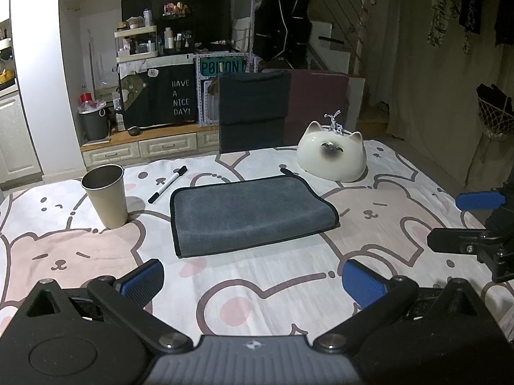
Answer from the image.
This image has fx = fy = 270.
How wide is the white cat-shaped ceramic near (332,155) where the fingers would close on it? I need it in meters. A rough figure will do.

0.11m

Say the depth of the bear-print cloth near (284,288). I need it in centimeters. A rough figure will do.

39cm

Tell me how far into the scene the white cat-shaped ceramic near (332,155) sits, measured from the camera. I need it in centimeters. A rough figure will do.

60cm

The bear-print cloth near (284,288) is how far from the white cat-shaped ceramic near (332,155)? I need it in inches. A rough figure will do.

13in

